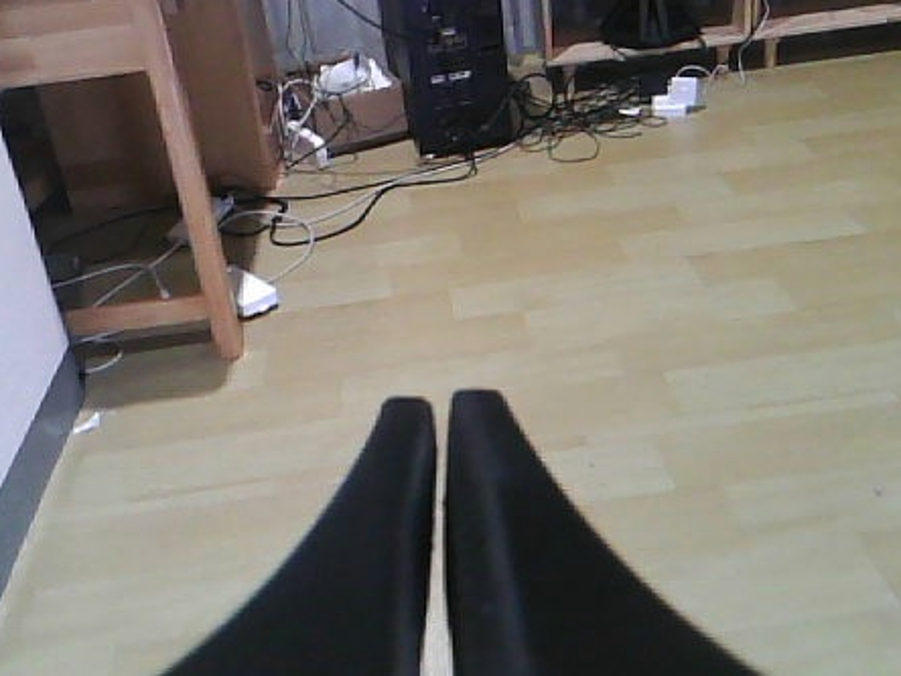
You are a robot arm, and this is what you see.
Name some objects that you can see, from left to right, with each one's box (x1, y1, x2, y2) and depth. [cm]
- white power strip: [227, 264, 278, 319]; 197.8 cm
- white power adapter: [286, 120, 329, 168]; 263.9 cm
- white power adapter: [651, 75, 700, 118]; 268.9 cm

